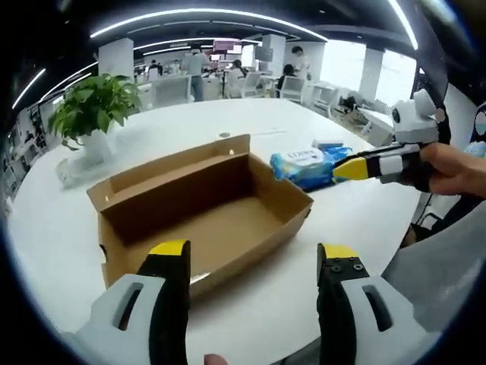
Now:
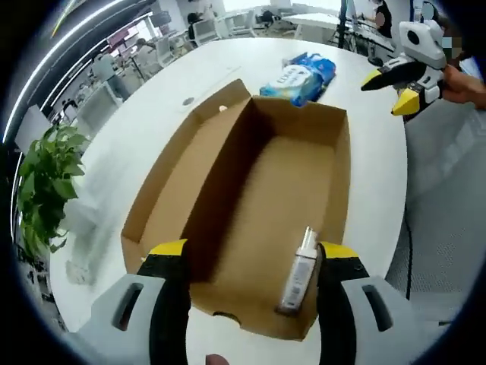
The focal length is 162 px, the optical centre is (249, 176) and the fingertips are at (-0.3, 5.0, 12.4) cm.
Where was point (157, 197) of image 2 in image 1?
[146, 179]
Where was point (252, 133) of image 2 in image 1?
[237, 183]
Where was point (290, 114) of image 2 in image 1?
[268, 182]
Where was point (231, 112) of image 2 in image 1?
[228, 157]
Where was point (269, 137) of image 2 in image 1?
[248, 194]
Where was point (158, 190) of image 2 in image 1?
[150, 175]
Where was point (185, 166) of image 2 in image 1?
[175, 174]
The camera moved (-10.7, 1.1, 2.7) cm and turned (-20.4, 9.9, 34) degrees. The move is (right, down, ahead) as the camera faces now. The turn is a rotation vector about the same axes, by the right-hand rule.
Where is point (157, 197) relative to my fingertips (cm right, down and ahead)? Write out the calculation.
In image 1: (146, 179)
Lens distortion: too large to triangulate
Depth by eye ≈ 26.6 cm
Right of the camera ≈ -17.4 cm
Down from the camera ≈ 3.9 cm
From the fingertips = (right, down, depth) − fingertips = (-17.4, 3.9, 26.6) − (-0.3, 5.0, 12.4) = (-17.1, -1.1, 14.2) cm
If I closed now, would that point be between the fingertips? no
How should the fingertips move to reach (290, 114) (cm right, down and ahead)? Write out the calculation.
In image 1: (268, 182)
Lens distortion: small
Corrected for the turn = (268, 182) rotated by (20.4, -9.9, -34) degrees = (224, 122)
Shift in x = 224 − 290 = -66 px
Pixels from centre = 224 − 249 = -25 px
Depth = (focal length × move right − pixels from centre × move ahead) / shift = (162 × (-10.7) − (-25) × 2.7) / (-66) = (-1733.4 − (-67.5)) / (-66) = -1665.9 / (-66) = 25.2 cm
Right of the camera ≈ 6.8 cm
Down from the camera ≈ -10.4 cm
From the fingertips = (right, down, depth) − fingertips = (6.8, -10.4, 25.2) − (-0.3, 5.0, 12.4) = (7.1, -15.4, 12.8) cm
If I closed now, would that point be between the fingertips? no
